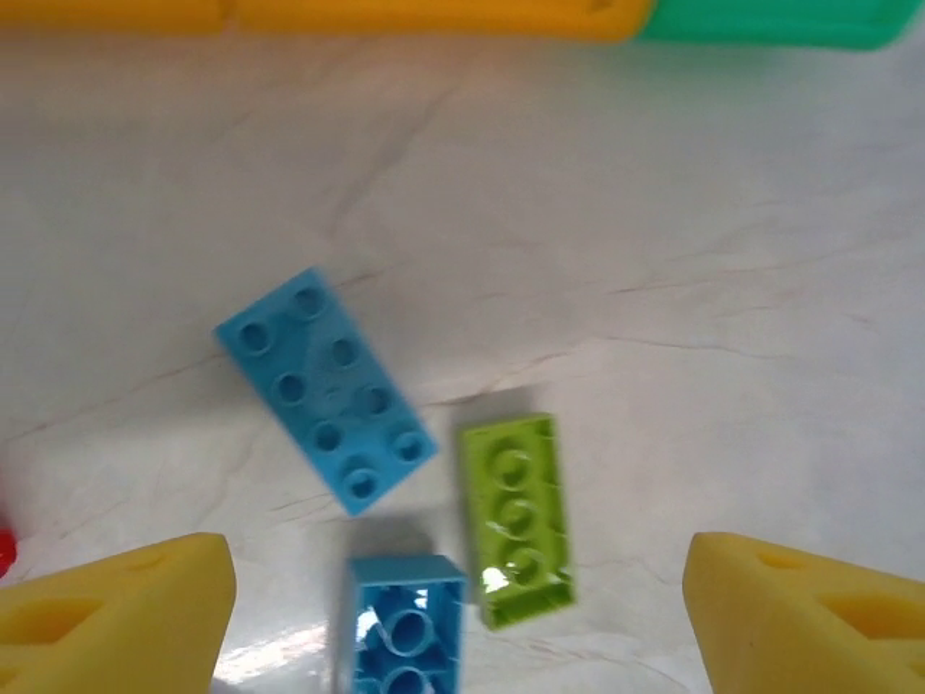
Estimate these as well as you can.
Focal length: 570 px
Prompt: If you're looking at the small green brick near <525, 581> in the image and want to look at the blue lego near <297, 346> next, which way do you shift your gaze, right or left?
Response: left

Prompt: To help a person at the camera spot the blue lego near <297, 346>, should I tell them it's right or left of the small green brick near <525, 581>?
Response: left

